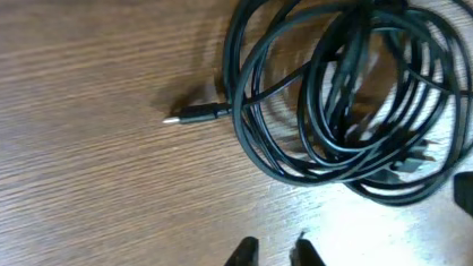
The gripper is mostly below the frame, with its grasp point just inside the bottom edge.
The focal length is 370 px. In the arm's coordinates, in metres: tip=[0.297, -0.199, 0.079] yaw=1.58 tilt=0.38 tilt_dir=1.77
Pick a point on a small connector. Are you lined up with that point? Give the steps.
Small connector: at (201, 113)
Spot straight below the gripper: (214, 131)
Gap right in the picture: about -0.006 m
Gap up in the picture: about 0.011 m
Picture right, in the arm's axes = (cos(yaw), sin(yaw)) = (cos(1.58), sin(1.58)) = (-0.009, 1.000)
Picture up, in the arm's axes = (-sin(yaw), cos(yaw)) = (-1.000, -0.009)
Move = gap right * picture right + gap up * picture up = -0.006 * (-0.009, 1.000) + 0.011 * (-1.000, -0.009) = (-0.011, -0.006) m
Goal = tip + move = (0.297, -0.199) + (-0.011, -0.006) = (0.286, -0.205) m
Length of the move = sqrt((-0.011)^2 + (-0.006)^2) = 0.013 m
Lined up (within 0.02 m)? 0.013 < 0.02, so yes
